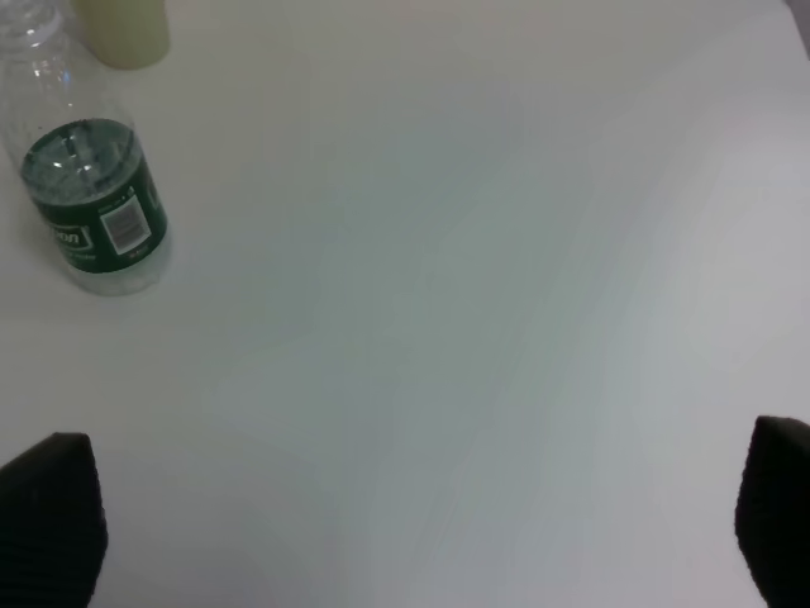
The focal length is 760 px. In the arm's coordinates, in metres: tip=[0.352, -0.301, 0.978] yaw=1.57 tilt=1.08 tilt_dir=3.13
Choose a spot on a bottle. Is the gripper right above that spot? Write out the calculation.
Bottle: pixel (93, 190)
Going straight down, the gripper lands: below the picture
Gap right in the picture ≈ -0.148 m
Gap up in the picture ≈ 0.226 m
Picture right, in the arm's axes = (cos(yaw), sin(yaw)) = (cos(1.57), sin(1.57)) = (0.001, 1.000)
Picture up, in the arm's axes = (-sin(yaw), cos(yaw)) = (-1.000, 0.001)
Move = gap right × picture right + gap up × picture up = -0.148 × (0.001, 1.000) + 0.226 × (-1.000, 0.001) = (-0.226, -0.148) m
Goal = tip + move = (0.352, -0.301) + (-0.226, -0.148) = (0.126, -0.449) m
Distance to move = √((-0.226)² + (-0.148)²) = 0.270 m
Lined up (within 0.02 m)? 0.270 ≥ 0.02, so no
